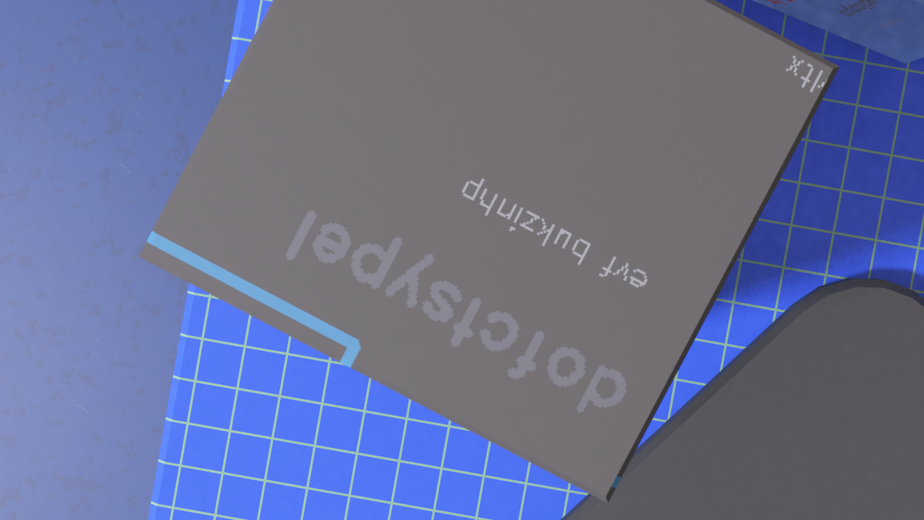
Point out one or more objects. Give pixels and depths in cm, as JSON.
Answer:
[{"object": "box", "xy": [495, 200], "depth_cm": 23.5}]

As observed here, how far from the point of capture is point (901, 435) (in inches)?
17.60

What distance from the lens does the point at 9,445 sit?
1.384 metres

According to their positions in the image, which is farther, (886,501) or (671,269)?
(886,501)

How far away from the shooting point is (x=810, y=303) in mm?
447

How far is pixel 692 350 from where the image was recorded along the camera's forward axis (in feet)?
1.498

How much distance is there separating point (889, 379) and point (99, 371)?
3.337ft

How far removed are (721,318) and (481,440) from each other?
0.070 meters

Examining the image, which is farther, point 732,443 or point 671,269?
point 732,443

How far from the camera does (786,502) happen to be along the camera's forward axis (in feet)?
1.468

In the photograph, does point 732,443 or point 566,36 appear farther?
point 732,443

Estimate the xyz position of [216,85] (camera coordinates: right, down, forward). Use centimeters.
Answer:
(-19.2, -13.6, 137.7)

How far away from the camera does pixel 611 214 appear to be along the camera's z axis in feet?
0.770

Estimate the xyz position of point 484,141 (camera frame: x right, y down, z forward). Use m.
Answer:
(0.003, -0.016, 0.234)

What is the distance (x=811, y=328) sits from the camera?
446 millimetres

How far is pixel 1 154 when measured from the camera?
1.378 meters

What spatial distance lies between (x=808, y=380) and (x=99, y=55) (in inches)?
40.12
